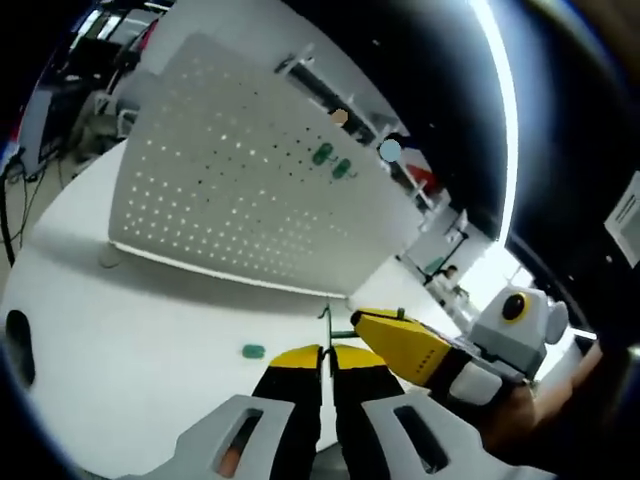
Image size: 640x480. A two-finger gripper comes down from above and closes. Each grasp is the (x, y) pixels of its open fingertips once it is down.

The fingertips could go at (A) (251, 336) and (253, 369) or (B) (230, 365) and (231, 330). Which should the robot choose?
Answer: A

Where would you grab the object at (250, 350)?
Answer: [[250, 342], [255, 362]]

